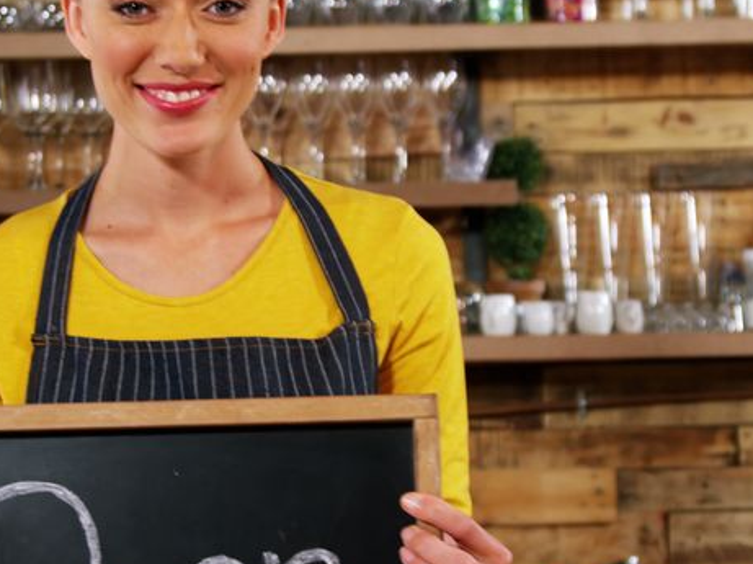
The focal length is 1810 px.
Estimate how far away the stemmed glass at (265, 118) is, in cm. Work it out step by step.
Edges: (272, 64), (262, 155)
True span ≈ 17.6 cm
Apparent span = √((272 − 262)² + (155 − 64)²) = 92 px
Distance from the camera = focal length × true span / apparent span = 1810 × 17.6 / 92 = 346.3 cm
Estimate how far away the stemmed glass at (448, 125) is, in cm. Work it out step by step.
Edges: (437, 64), (456, 174)
True span ≈ 21.9 cm
Apparent span = √((456 − 437)² + (174 − 64)²) = 112 px
Distance from the camera = focal length × true span / apparent span = 1810 × 21.9 / 112 = 353.9 cm
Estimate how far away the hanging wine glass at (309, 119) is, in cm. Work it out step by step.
Edges: (316, 62), (314, 177)
True span ≈ 22.1 cm
Apparent span = √((316 − 314)² + (177 − 62)²) = 115 px
Distance from the camera = focal length × true span / apparent span = 1810 × 22.1 / 115 = 347.8 cm
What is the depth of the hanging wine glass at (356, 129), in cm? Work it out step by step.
Edges: (356, 59), (356, 185)
True span ≈ 24.4 cm
Apparent span = 185 − 59 = 126 px
Distance from the camera = focal length × true span / apparent span = 1810 × 24.4 / 126 = 350.5 cm
